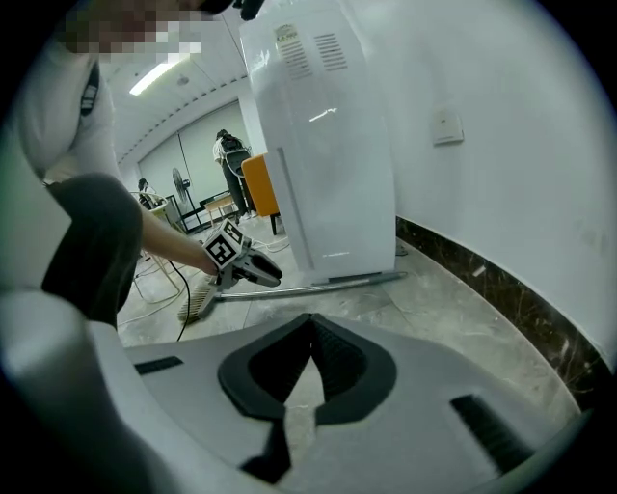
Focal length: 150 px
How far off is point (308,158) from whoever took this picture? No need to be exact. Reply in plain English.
It's 298 millimeters away.
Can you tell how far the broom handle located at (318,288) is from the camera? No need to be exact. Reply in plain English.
430 millimeters from the camera.
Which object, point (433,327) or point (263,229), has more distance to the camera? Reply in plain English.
Point (263,229) is further.
